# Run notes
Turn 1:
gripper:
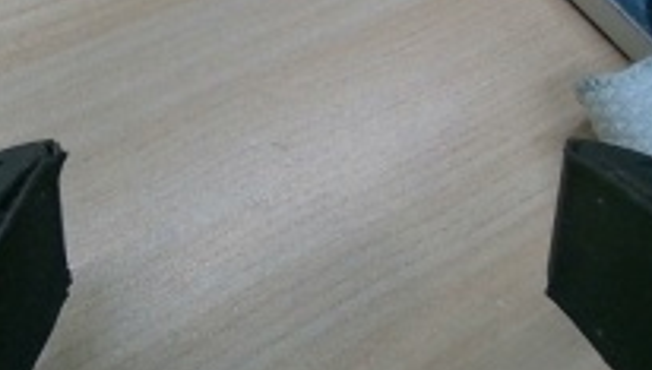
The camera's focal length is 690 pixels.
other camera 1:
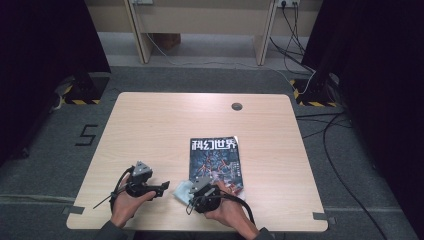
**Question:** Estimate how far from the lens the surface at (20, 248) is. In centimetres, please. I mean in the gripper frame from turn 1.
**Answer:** 7.7 centimetres

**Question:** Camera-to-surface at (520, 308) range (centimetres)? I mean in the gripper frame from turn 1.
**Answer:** 13.1 centimetres

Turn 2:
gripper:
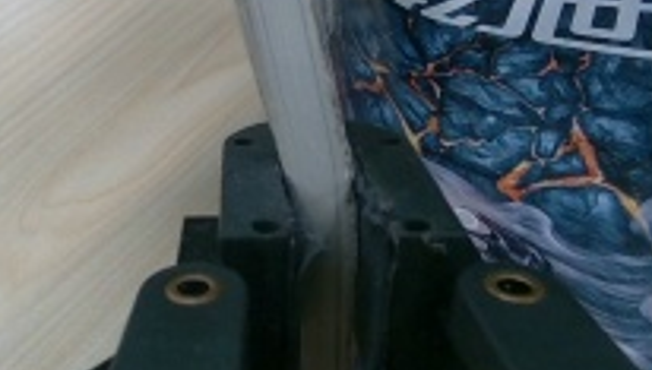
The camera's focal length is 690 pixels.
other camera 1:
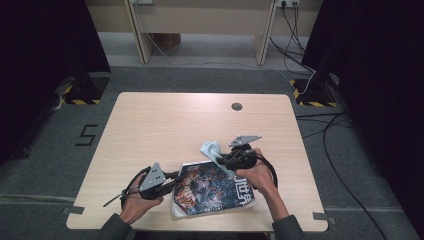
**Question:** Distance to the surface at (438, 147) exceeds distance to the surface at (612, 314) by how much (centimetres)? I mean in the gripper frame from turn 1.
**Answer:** 5.4 centimetres

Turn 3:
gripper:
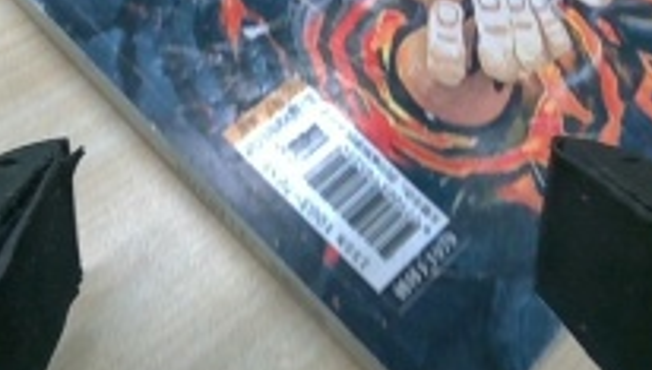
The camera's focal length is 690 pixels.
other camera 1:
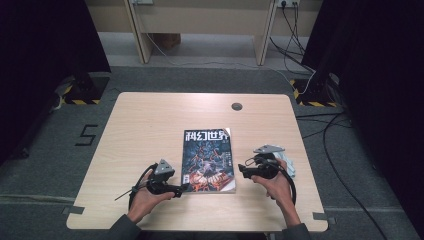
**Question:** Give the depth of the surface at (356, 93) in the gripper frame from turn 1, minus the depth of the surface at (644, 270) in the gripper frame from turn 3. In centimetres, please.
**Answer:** 6.5 centimetres

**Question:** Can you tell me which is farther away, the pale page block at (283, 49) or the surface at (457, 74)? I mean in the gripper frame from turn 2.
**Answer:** the surface at (457, 74)

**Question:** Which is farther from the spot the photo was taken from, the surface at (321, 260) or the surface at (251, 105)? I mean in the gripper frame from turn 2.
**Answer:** the surface at (251, 105)

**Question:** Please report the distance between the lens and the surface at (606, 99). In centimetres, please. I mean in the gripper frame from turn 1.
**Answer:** 11.9 centimetres

